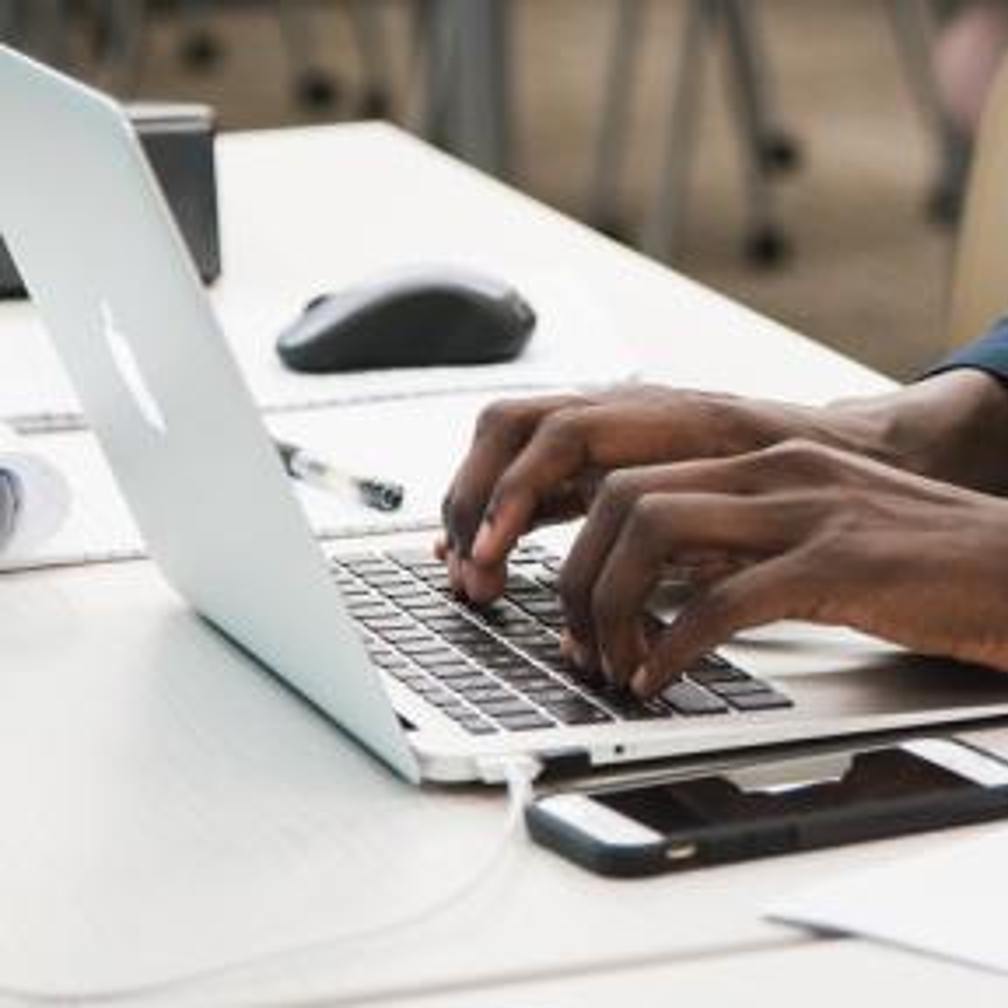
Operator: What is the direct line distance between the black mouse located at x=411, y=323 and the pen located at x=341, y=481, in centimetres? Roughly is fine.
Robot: Around 18 cm, point to point.
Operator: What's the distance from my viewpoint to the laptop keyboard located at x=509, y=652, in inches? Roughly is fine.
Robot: Around 58 in.
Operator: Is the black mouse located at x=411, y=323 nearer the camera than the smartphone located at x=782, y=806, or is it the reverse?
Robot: The smartphone is closest.
